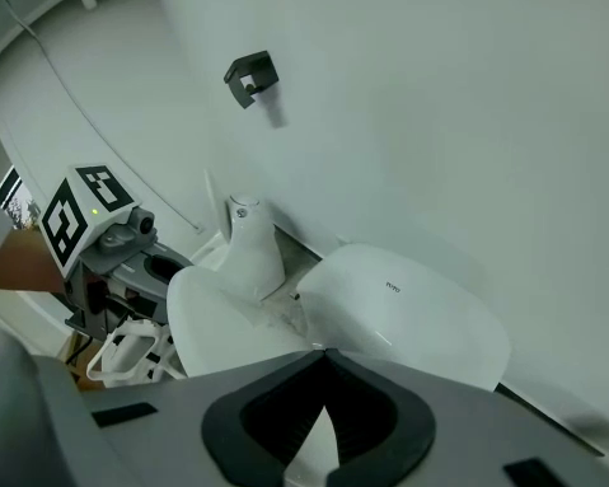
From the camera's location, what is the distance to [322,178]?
644 millimetres

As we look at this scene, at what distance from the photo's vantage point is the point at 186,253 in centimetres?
160.8

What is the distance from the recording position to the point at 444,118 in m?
0.225

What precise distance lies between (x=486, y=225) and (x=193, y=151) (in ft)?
5.645

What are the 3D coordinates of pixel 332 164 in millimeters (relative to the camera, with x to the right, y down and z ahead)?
(80, -236, 549)

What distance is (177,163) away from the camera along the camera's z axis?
51.20 inches

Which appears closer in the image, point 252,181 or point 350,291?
point 350,291

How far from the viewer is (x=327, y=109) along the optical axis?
0.422 m

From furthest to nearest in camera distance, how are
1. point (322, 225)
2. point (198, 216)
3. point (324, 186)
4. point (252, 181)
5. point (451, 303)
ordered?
point (198, 216) → point (252, 181) → point (322, 225) → point (324, 186) → point (451, 303)

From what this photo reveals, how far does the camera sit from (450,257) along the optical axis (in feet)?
1.216

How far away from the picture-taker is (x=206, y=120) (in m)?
1.268

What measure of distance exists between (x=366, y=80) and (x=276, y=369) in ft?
1.439

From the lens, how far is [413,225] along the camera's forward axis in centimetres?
42.3

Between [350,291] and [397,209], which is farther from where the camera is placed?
[397,209]

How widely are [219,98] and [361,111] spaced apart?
994 mm

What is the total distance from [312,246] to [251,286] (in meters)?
0.455

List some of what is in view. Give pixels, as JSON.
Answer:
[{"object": "lid", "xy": [220, 309]}]

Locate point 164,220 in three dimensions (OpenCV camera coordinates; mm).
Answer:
(-1135, -198, 1408)
